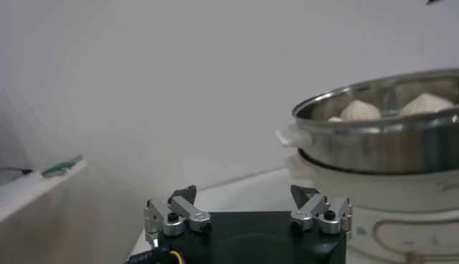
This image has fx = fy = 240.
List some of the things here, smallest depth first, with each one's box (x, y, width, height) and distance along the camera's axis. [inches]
1. white steamed bun: [399, 93, 54, 23], 14.5 in
2. white steamed bun: [340, 100, 41, 21], 17.4 in
3. green object: [42, 155, 41, 22], 20.0 in

